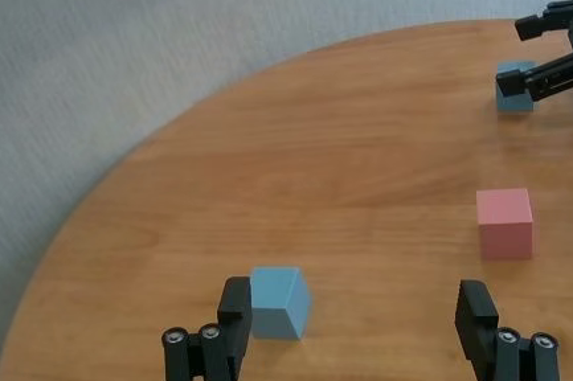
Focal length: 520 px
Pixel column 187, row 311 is 0.0 inches above the table.
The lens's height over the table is 10.0 inches.
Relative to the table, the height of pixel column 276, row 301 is 1.2 inches.
